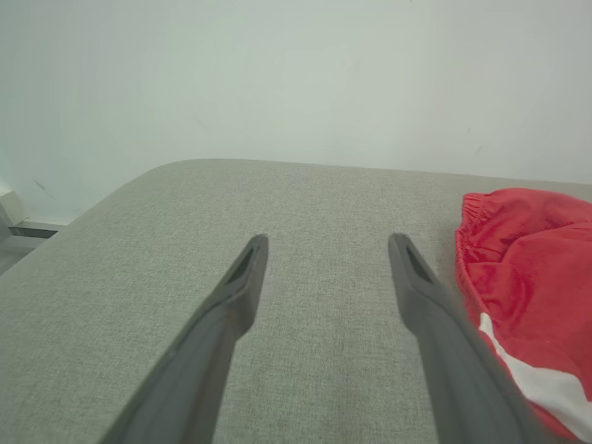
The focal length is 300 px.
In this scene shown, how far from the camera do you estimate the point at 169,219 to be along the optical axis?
13.61 inches

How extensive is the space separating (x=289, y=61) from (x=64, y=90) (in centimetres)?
48.8

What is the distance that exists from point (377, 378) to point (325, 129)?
20.78 inches

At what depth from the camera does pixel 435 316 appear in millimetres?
75

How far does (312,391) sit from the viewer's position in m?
0.183

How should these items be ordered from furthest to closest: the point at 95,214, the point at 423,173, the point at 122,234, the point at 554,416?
the point at 423,173
the point at 95,214
the point at 122,234
the point at 554,416

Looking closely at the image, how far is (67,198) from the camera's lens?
0.810m

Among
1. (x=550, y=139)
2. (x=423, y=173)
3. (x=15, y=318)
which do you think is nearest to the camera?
(x=15, y=318)

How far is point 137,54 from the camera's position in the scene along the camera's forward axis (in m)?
0.615

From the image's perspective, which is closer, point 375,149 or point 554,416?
point 554,416

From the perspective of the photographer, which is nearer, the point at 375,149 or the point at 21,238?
the point at 375,149

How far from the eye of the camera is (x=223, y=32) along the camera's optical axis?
1.879ft

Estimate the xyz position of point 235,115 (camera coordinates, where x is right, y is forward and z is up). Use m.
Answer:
(-0.122, 0.640, 0.220)

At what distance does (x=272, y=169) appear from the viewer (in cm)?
46.0

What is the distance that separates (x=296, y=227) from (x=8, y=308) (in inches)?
9.93

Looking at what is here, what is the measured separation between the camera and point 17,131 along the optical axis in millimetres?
736

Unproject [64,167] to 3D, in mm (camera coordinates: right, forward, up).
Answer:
(-555, 764, 131)

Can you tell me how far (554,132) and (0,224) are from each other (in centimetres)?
128.6

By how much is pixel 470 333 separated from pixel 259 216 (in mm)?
284

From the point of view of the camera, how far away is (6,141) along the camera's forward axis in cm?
75.3

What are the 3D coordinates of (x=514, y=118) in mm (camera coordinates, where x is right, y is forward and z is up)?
(429, 553, 206)

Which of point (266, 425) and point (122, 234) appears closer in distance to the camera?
point (266, 425)

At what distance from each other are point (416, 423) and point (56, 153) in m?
0.908
